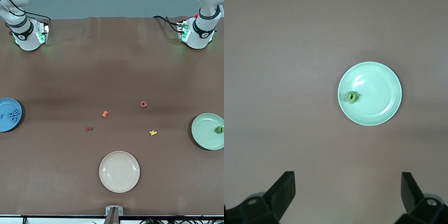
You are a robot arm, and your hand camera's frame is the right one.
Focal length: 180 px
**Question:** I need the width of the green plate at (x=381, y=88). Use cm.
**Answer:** 20.1 cm.

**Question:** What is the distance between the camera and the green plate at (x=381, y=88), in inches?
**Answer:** 22.8 in.

